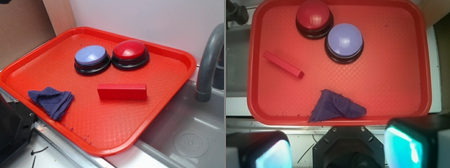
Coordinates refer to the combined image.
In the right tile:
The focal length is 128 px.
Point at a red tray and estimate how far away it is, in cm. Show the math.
Location: (395, 75)
Edge pixels: (249, 61), (428, 61)
Size in pixels = 428 - 249 = 179 px
Physical size ~ 40.9 cm
Distance from the camera = focal length * physical size / size in pixels = 128 * 40.9 / 179 = 29.2 cm
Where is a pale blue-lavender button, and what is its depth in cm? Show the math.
Location: (344, 41)
Edge pixels: (326, 41), (363, 41)
Size in pixels = 363 - 326 = 37 px
Physical size ~ 7.5 cm
Distance from the camera = focal length * physical size / size in pixels = 128 * 7.5 / 37 = 25.9 cm
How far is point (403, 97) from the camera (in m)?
0.29
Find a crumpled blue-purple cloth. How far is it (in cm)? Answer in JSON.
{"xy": [337, 106], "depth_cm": 26.2}
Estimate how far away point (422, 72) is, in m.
0.29
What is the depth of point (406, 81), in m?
0.29
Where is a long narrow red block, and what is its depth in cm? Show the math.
Location: (283, 64)
Edge pixels: (264, 53), (303, 76)
Size in pixels = sqrt((303 - 264)**2 + (76 - 53)**2) = 45 px
Physical size ~ 9.3 cm
Distance from the camera = focal length * physical size / size in pixels = 128 * 9.3 / 45 = 26.5 cm
